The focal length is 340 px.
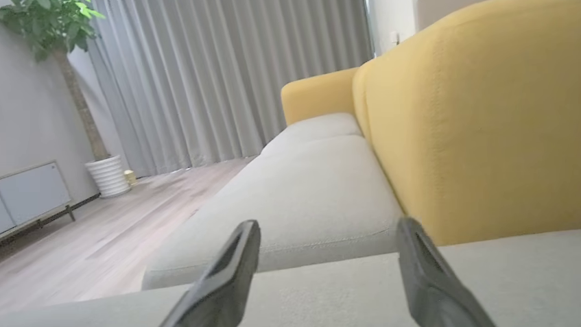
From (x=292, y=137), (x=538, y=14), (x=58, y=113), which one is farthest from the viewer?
(x=58, y=113)

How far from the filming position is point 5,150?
280.4cm

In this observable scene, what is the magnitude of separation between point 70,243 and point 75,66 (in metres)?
2.339

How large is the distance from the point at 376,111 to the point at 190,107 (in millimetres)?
3209

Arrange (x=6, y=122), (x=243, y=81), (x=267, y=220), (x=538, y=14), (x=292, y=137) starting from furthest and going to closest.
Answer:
(x=243, y=81) → (x=6, y=122) → (x=292, y=137) → (x=267, y=220) → (x=538, y=14)

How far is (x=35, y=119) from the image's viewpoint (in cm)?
313.1

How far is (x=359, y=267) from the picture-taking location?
1.394 feet

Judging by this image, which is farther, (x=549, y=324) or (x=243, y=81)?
(x=243, y=81)

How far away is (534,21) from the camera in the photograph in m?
0.452

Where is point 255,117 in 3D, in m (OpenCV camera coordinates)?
(-0.391, -0.512, 3.979)

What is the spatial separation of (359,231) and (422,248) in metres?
0.548

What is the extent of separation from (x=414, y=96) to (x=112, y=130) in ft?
14.037

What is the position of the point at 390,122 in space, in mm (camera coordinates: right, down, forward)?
(250, -103, 841)

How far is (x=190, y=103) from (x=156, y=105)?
404mm

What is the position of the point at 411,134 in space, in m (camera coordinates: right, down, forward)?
(0.209, -0.051, 0.577)

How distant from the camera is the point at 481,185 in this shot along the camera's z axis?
1.625ft

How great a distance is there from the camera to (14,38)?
10.242 ft

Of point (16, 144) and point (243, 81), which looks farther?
point (243, 81)

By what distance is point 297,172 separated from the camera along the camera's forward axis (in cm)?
103.2

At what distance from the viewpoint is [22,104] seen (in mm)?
3039

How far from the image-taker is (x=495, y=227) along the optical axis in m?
0.505

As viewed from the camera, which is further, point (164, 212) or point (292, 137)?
point (164, 212)

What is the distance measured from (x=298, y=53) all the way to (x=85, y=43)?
1.966m
